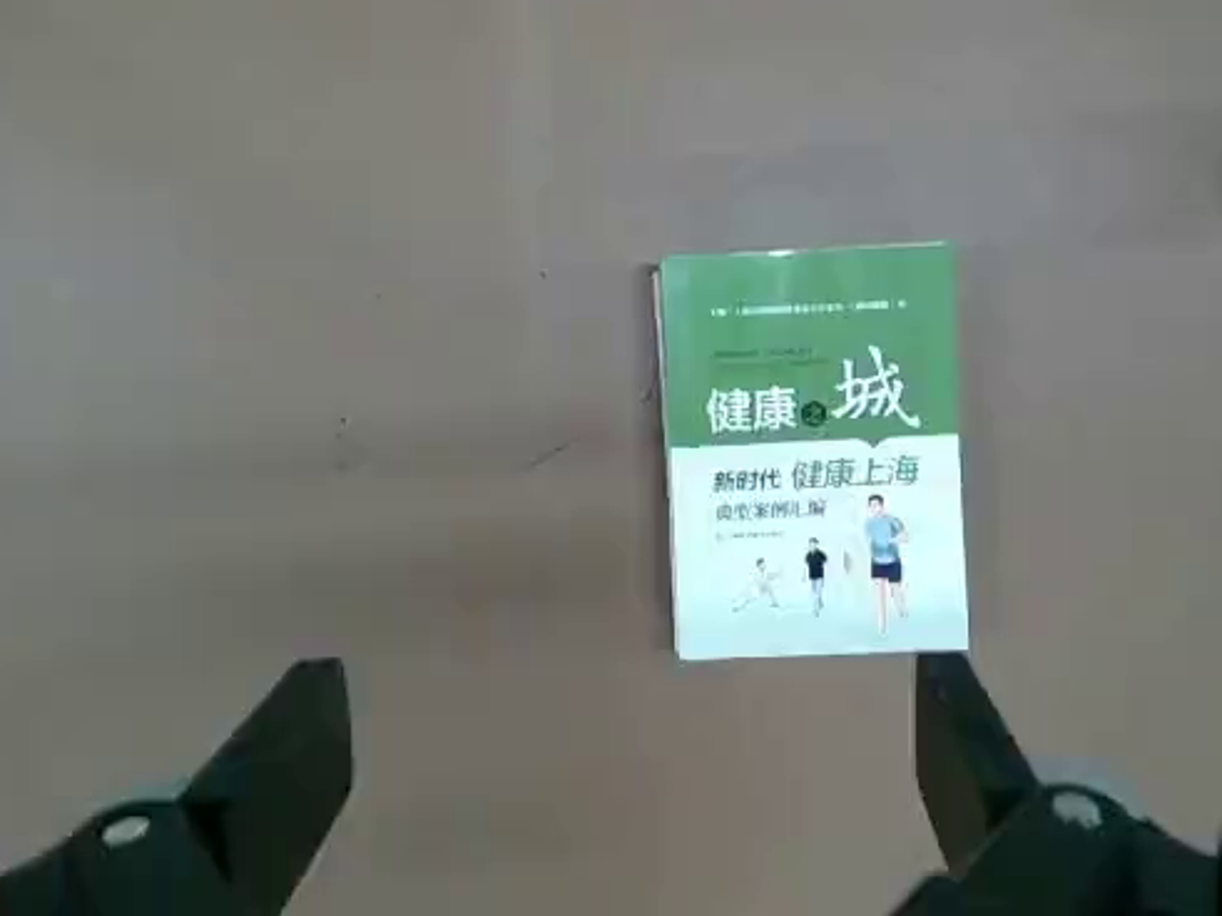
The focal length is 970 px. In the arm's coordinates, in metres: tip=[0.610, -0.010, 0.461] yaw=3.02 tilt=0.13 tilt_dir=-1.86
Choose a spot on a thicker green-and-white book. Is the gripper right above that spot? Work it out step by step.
Thicker green-and-white book: at (815, 444)
Where the gripper would land: (667, 421)
Gap right in the picture ≈ 0.087 m
Gap up in the picture ≈ -0.015 m
Picture right, in the arm's axes = (cos(yaw), sin(yaw)) = (cos(3.02), sin(3.02)) = (-0.993, 0.121)
Picture up, in the arm's axes = (-sin(yaw), cos(yaw)) = (-0.121, -0.993)
Move = gap right * picture right + gap up * picture up = 0.087 * (-0.993, 0.121) + (-0.015) * (-0.121, -0.993) = (-0.085, 0.025) m
New position = tip + move = (0.610, -0.010) + (-0.085, 0.025) = (0.525, 0.015) m
Length of the move = sqrt((-0.085)^2 + 0.025^2) = 0.089 m
Lined up (within 0.02 m)? 0.089 >= 0.02, so no
